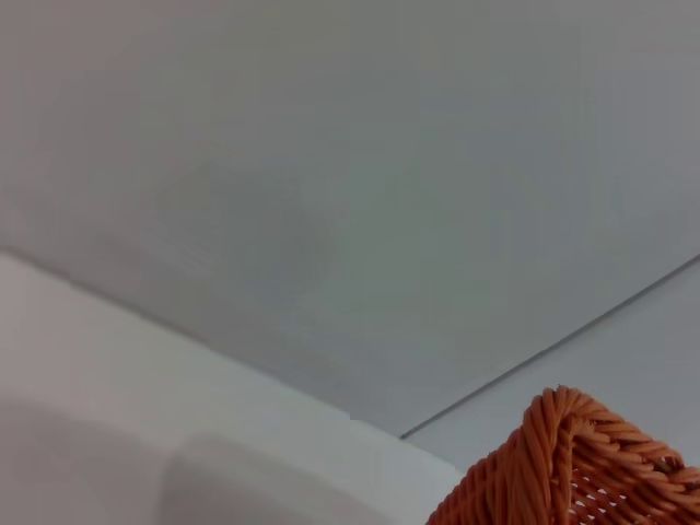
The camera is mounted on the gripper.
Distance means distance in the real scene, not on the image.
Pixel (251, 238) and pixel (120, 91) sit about 9.7 cm from each other.
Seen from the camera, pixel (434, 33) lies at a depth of 27.2 cm.
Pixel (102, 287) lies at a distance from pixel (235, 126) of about 11.7 cm.
